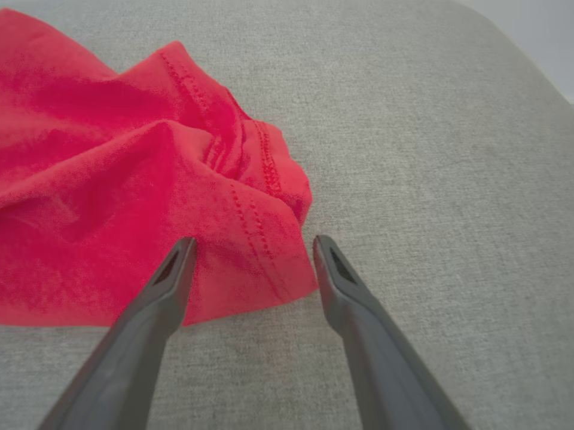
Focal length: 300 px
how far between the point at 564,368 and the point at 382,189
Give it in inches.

I get 4 inches.

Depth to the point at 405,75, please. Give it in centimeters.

That's 22 centimeters.

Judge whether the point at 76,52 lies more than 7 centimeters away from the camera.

Yes.

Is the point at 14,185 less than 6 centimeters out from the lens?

No.

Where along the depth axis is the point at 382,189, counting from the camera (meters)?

0.16 meters.

